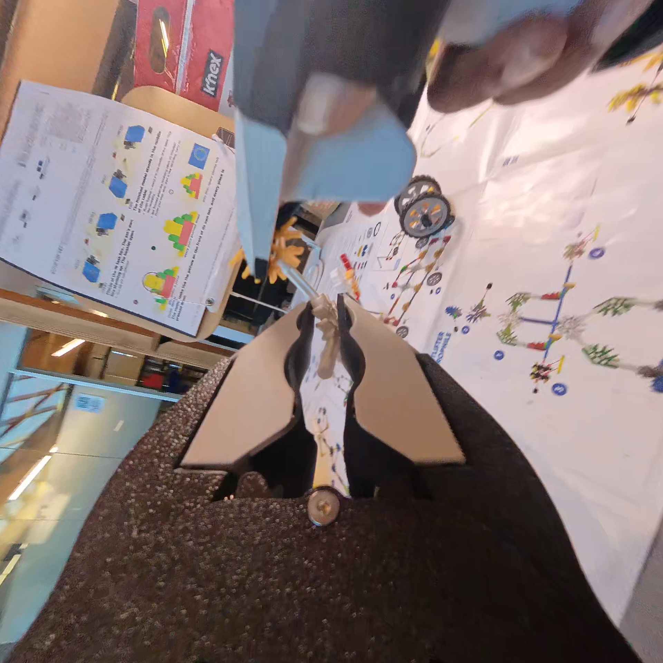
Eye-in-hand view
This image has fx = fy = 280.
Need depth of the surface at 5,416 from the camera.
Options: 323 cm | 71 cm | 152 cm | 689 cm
323 cm

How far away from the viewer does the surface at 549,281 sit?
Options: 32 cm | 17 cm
17 cm

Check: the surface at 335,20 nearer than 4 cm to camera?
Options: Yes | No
No

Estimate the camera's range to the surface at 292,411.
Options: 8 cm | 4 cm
8 cm

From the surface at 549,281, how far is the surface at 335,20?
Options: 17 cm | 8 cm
17 cm

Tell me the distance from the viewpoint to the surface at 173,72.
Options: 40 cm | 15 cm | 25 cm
40 cm

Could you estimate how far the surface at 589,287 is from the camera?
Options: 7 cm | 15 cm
15 cm

